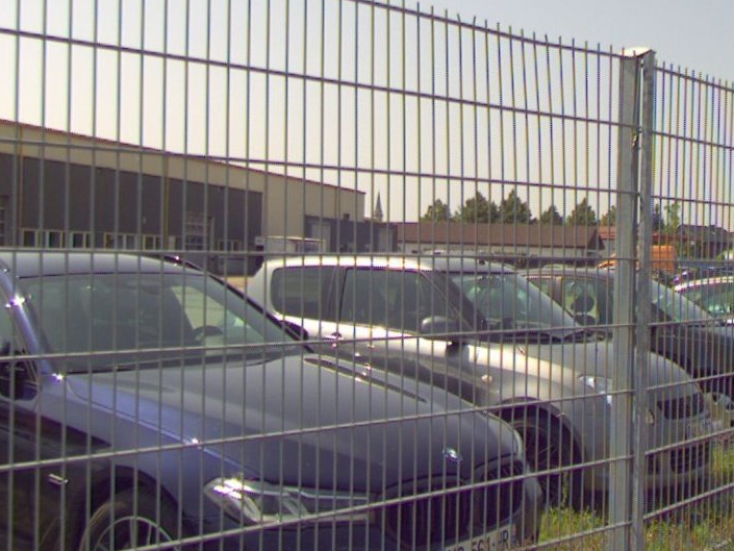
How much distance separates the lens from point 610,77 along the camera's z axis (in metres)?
3.04

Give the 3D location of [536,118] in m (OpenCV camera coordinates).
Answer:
(0.48, -0.42, 2.88)

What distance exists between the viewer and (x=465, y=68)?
9.03ft

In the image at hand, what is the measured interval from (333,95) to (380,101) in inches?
5.9

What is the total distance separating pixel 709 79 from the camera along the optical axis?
11.2 ft

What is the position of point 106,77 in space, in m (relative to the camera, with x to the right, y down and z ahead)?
(-0.52, -0.38, 2.08)

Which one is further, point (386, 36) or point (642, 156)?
point (642, 156)

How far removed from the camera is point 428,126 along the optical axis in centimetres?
264

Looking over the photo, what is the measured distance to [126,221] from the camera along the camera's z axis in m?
67.6

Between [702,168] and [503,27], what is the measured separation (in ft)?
3.11

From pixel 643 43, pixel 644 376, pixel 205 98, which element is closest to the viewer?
pixel 205 98

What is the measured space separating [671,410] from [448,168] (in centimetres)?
415

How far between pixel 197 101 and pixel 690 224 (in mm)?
1940

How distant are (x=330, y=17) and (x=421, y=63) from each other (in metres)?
0.32

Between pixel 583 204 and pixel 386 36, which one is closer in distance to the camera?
pixel 386 36

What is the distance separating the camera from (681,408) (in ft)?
21.0

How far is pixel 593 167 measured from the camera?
3.08m

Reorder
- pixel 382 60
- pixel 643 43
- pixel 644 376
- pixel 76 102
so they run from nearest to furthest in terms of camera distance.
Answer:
pixel 76 102, pixel 382 60, pixel 643 43, pixel 644 376

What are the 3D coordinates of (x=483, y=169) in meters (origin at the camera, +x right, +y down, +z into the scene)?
(0.32, -0.28, 2.78)

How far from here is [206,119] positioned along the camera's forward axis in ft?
7.02

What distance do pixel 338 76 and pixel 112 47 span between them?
0.60 meters

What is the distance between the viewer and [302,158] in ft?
7.82

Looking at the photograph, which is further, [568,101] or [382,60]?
[568,101]
